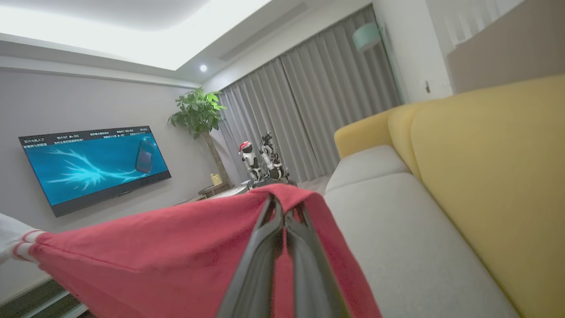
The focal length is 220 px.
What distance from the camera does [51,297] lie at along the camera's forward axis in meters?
1.456

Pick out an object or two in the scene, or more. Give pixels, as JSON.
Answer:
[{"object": "white striped cuff", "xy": [18, 242]}]

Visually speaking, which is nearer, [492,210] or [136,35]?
[492,210]

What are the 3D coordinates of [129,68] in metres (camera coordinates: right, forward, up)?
(-1.950, 2.697, 1.366)

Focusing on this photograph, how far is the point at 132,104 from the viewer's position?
2.642 m

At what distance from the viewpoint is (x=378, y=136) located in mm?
2355

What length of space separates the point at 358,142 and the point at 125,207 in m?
2.609

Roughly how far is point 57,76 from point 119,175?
1129 millimetres

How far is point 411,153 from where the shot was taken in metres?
1.236

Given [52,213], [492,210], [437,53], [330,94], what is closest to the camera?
[492,210]

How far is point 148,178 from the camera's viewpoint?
8.203 feet

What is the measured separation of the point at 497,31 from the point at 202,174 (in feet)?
10.759

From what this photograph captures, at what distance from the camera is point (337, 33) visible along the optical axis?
305.3cm

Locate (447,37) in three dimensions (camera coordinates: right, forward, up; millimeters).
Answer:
(915, 1173, 777)

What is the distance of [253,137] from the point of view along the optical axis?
3894 millimetres

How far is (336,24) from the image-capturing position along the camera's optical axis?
3017 mm

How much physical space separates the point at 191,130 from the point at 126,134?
1026 millimetres

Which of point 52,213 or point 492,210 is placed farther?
point 52,213
